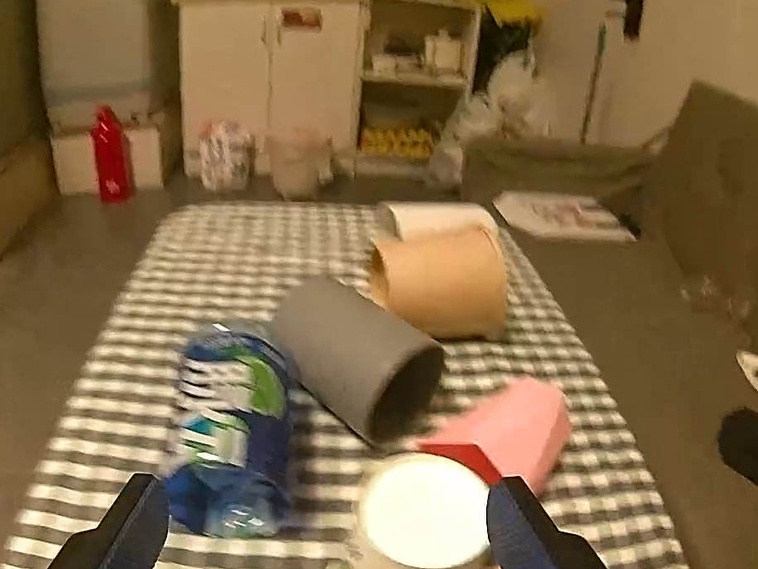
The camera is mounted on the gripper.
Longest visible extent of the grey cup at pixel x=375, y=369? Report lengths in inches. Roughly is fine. 4 inches
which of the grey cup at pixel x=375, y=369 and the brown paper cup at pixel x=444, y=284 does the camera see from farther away The brown paper cup
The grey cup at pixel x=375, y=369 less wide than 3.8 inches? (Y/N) Y
